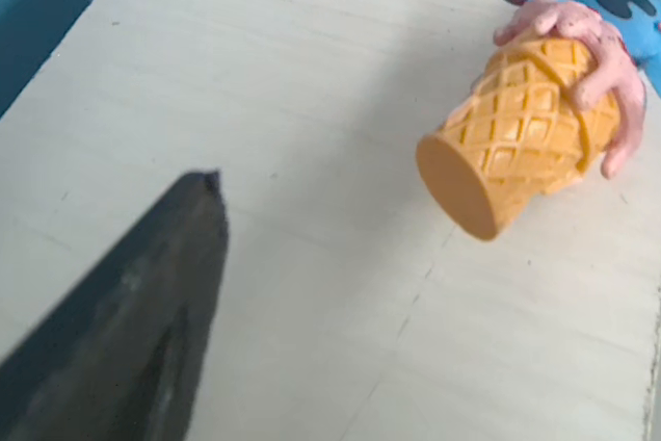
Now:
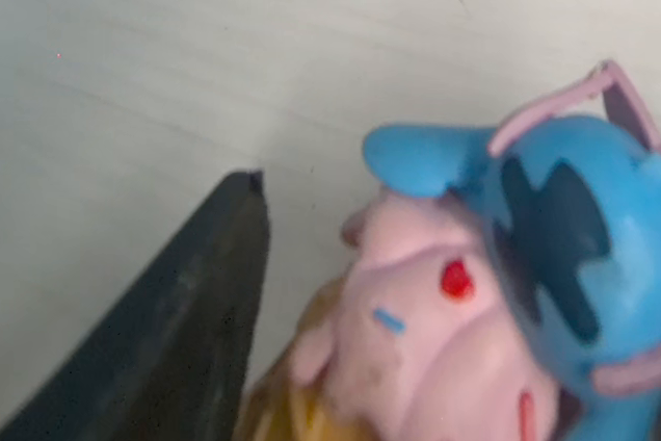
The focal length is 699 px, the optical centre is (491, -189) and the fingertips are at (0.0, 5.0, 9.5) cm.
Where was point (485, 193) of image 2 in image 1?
out of view
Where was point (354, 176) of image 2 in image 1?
[477, 32]
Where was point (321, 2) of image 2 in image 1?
out of view
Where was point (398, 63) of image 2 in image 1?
out of view
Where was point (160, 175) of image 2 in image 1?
[337, 37]
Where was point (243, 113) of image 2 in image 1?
[391, 3]
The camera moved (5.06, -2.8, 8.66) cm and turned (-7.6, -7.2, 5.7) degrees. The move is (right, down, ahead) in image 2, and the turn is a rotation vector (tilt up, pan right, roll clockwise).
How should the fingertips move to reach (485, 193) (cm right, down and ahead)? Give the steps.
Same point in image 1: out of view, so can't triangulate
Estimated depth ≈ 7.8 cm
Right of the camera ≈ -0.1 cm
Down from the camera ≈ 4.0 cm
From the fingertips = (right, down, depth) − fingertips = (-0.1, 4.0, 7.8) − (0.0, 5.0, 9.5) = (-0.1, -1.0, -1.7) cm
Would the fingertips close on that exact spot? maybe
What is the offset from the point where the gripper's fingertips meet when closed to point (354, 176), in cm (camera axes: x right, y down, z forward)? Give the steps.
Same point in image 1: (477, 32)
Lens distortion: small
Corrected for the turn = (477, 32) rotated by (7.6, 7.2, -5.7) degrees = (581, -69)
Shift in y = -69 − 176 = -245 px
Pixels from centre = -69 − (-189) = 120 px
Depth = (focal length × move down − pixels from centre × move ahead) / shift = (699 × (-2.8) − 120 × 8.66) / (-245) = (-1957.2 − 1039.2) / (-245) = -2996.4 / (-245) = 12.2 cm
Right of the camera ≈ -2.4 cm
Down from the camera ≈ 6.0 cm
From the fingertips = (right, down, depth) − fingertips = (-2.4, 6.0, 12.2) − (0.0, 5.0, 9.5) = (-2.4, 1.0, 2.7) cm
Would the fingertips close on that exact spot? no
